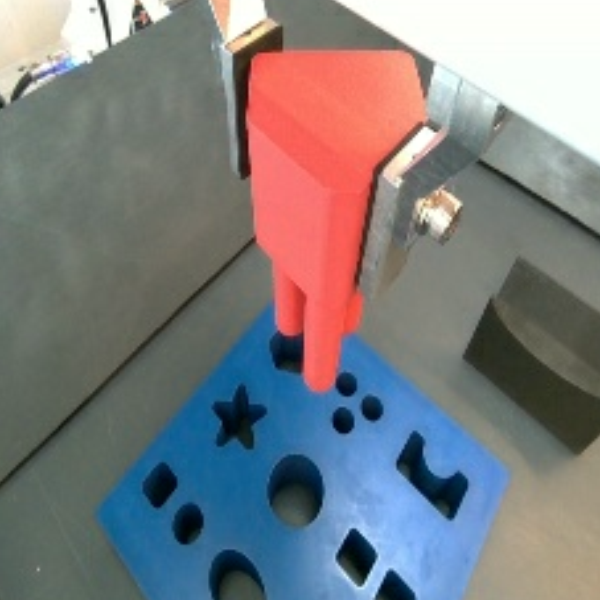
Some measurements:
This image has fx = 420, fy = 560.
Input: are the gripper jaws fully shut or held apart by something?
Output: Held apart, gripping the red piece
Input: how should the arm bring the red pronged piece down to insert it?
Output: Prongs down, lined up, gently
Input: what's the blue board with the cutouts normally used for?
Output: It's for fitting matching shaped pieces into its holes.
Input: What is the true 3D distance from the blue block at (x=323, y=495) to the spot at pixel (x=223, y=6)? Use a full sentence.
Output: The distance separating the blue block at (x=323, y=495) and the spot at pixel (x=223, y=6) is roughly 269 millimetres.
